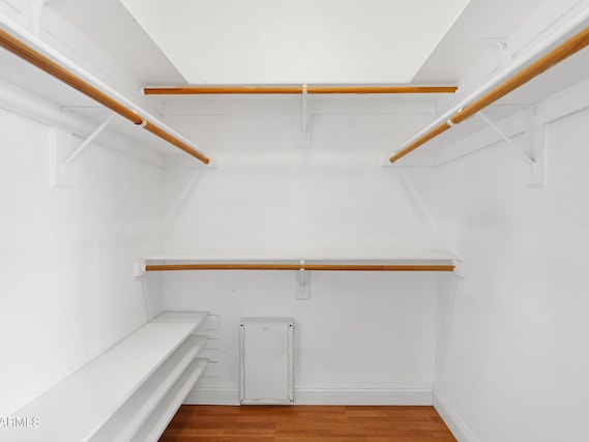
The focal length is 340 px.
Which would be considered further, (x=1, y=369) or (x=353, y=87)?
(x=353, y=87)

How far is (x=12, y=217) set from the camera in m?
1.00

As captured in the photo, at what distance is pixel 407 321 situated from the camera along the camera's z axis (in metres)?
2.15

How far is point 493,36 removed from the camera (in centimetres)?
136

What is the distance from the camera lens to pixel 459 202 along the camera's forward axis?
5.98ft

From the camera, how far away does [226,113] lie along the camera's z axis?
84.3 inches

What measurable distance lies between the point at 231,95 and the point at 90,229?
106cm

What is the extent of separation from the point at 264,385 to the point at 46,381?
49.2 inches

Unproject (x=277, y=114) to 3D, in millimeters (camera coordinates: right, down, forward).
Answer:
(-104, -669, 2142)

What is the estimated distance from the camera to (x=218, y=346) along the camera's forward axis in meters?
2.18

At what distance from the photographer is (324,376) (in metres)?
2.17

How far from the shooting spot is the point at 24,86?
102 cm

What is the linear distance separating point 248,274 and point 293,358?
0.59 meters

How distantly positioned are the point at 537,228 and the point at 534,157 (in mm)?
250

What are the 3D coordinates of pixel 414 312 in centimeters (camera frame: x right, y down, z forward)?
(76, 58, 215)

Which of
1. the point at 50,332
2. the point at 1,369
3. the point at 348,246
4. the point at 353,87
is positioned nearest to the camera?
the point at 1,369

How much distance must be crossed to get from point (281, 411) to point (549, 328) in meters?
1.54

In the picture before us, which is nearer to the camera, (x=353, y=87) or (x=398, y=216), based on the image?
(x=353, y=87)

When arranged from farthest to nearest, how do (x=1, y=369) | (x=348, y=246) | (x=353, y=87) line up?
(x=348, y=246) → (x=353, y=87) → (x=1, y=369)

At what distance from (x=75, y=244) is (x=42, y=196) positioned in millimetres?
228

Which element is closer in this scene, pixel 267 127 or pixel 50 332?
pixel 50 332

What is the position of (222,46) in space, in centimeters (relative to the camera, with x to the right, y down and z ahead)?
(-46, -111, 217)

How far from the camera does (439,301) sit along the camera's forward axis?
6.86 feet
